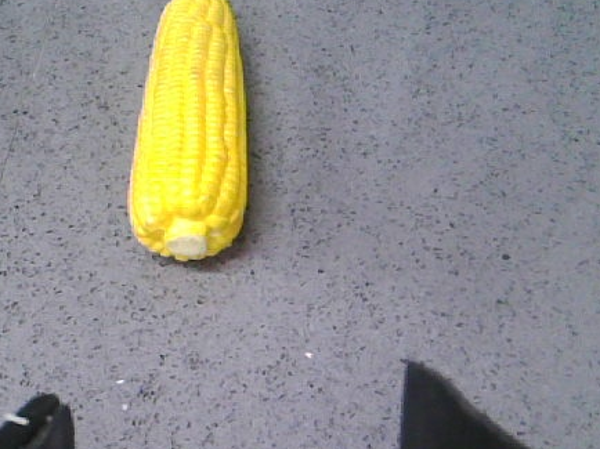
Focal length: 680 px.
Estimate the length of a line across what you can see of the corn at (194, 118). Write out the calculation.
Actual span ≈ 4.7 cm
Opposite edges: (140, 118), (245, 118)
Span in the image = 245 − 140 = 105 px
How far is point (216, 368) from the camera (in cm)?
27.6
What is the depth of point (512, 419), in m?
0.263
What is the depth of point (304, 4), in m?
0.408
